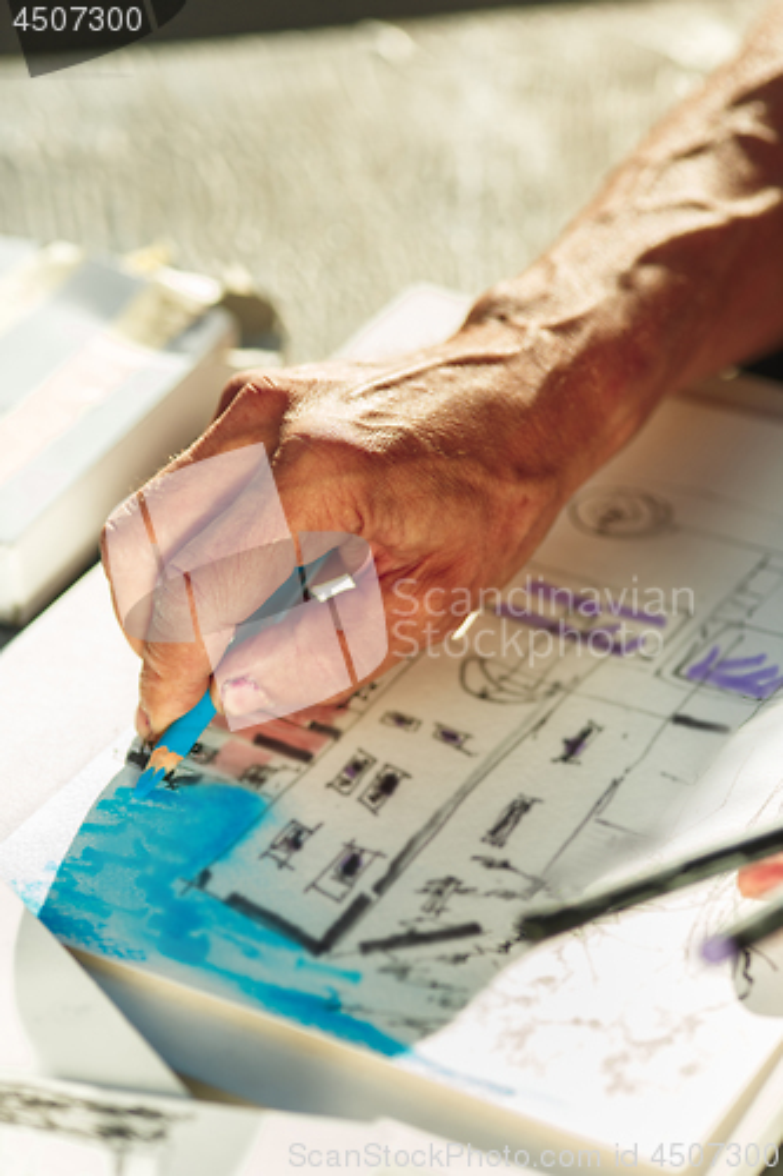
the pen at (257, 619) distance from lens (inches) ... 19
